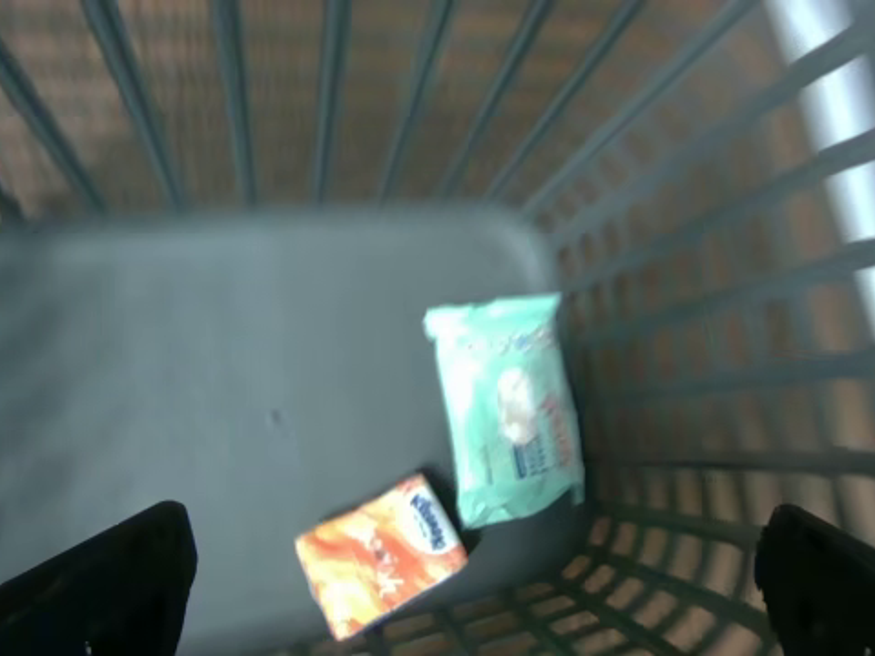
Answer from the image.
Query: If the screen darkens row by row starting at the top, which of the mint green packet located at (505, 410) or the orange tissue pack goes dark first?
A: the orange tissue pack
B: the mint green packet
Result: B: the mint green packet
Query: If you cropped rows off the top of the photo one at a time, which of the mint green packet located at (505, 410) or the orange tissue pack would disappear first?
A: the orange tissue pack
B: the mint green packet
Result: B: the mint green packet
